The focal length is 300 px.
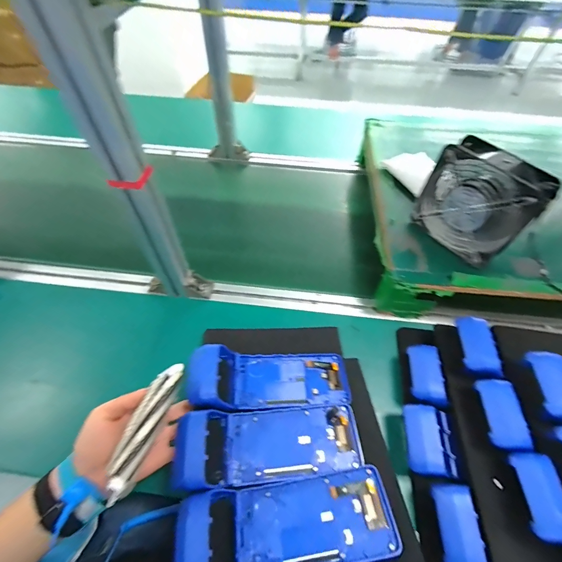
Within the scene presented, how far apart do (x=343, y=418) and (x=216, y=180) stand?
777 mm

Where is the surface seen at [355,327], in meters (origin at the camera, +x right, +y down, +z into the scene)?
(0.135, 0.085, 0.541)

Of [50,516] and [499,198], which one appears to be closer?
[50,516]

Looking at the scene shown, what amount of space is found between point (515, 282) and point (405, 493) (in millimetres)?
361

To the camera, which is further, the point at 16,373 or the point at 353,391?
the point at 16,373

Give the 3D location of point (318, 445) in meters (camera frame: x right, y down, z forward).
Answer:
(0.050, 0.217, 0.395)

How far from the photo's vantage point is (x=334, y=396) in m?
0.433

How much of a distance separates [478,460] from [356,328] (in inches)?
9.56

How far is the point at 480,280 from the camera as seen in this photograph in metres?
0.478

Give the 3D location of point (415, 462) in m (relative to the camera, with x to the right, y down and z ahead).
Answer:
(0.171, 0.231, 0.380)

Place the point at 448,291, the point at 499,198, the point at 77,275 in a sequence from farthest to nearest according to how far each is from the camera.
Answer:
the point at 77,275, the point at 448,291, the point at 499,198

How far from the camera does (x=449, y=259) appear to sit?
51.2 centimetres

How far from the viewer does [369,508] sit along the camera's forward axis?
0.329 m

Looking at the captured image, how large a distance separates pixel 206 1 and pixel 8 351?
30.48 inches

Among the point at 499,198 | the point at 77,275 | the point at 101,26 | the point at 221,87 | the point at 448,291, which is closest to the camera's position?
the point at 101,26

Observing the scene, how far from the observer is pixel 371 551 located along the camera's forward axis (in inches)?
12.06

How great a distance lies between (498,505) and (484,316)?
31.3 centimetres

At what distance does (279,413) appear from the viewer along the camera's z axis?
0.410 metres

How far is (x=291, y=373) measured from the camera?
0.456m

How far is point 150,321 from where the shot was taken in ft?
2.023

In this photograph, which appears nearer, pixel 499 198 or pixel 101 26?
pixel 101 26

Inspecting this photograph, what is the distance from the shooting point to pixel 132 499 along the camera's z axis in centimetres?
48.9

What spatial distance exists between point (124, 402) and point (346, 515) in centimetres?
28.1
